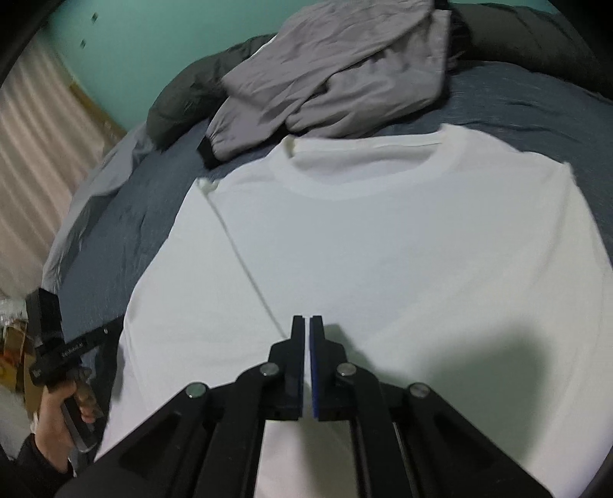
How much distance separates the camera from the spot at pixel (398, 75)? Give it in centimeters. Looks like 22 centimeters.
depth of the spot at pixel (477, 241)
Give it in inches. About 5 inches.
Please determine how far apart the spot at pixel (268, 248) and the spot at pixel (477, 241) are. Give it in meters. roughly 0.15 meters
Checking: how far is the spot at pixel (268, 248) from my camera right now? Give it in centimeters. Depth: 19 centimeters.
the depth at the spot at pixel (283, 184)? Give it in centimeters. Around 22 centimeters.
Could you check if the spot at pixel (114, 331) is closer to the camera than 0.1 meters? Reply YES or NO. NO
